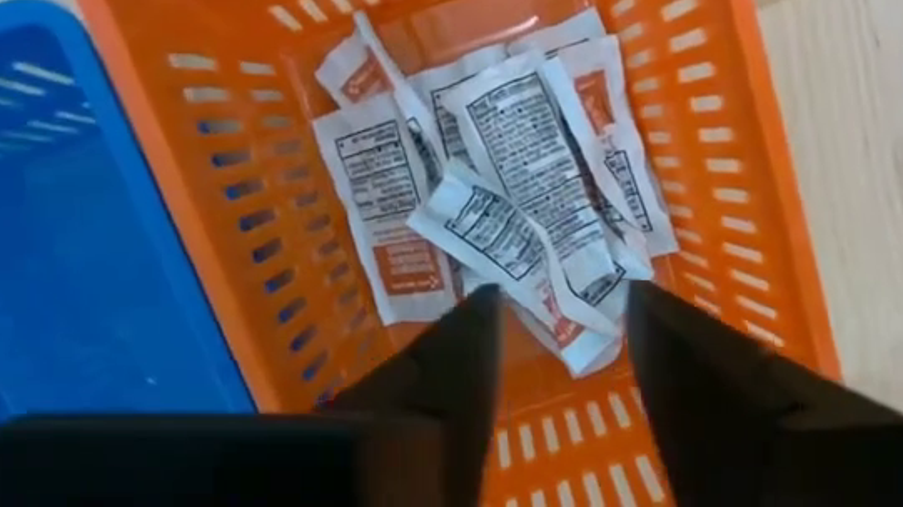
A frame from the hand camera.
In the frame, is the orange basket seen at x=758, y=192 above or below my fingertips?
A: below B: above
B
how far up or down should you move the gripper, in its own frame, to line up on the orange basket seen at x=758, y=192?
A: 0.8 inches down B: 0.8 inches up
B
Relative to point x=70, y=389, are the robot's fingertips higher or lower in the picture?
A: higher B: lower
A
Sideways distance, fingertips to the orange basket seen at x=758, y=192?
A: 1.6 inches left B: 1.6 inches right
B
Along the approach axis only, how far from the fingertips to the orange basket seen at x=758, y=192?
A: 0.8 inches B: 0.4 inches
B
